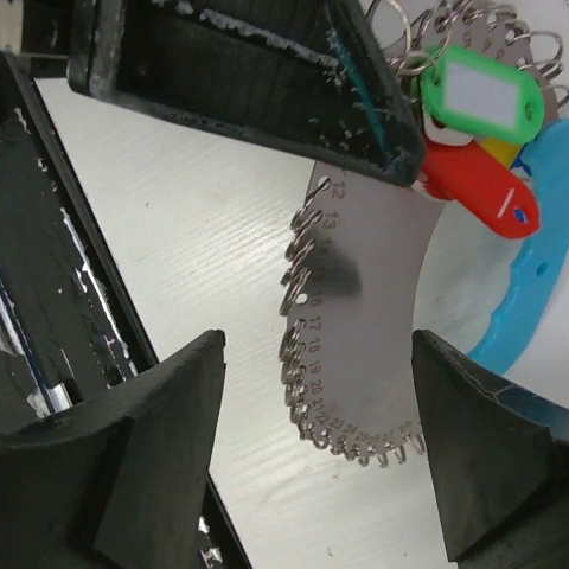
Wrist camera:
Question: Quick one: tapping the blue segment at (557, 157) to move it farther from the red-tagged key at (465, 174). left or right side, as seen in the image?
Answer: left

Question: If the image were mirrored left to right before planning, on which side, left or right, would the green tag at (479, 95) appear?
Answer: left

Question: After releasing the red-tagged key at (465, 174), which way in the camera image should the wrist move to get to the blue segment at (557, 157), left or right?
Answer: right

